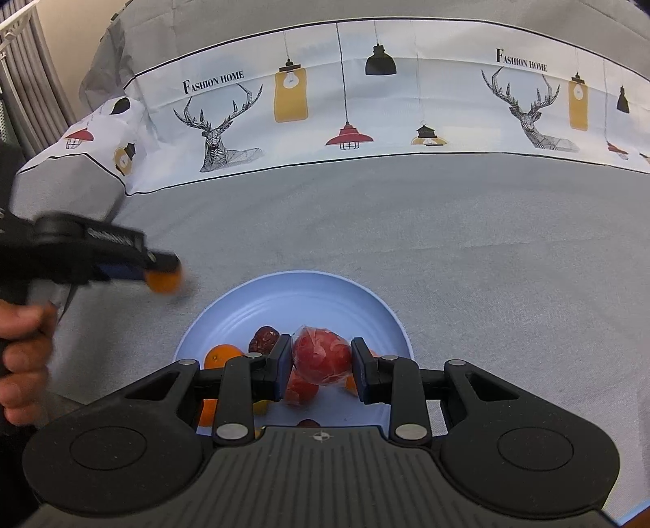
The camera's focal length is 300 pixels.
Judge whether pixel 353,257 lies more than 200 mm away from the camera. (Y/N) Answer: Y
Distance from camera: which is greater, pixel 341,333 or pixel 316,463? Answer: Farther: pixel 341,333
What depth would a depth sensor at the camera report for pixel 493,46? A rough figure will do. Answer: That's 389 mm.
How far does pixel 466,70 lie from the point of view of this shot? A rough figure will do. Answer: It's 430 mm away.
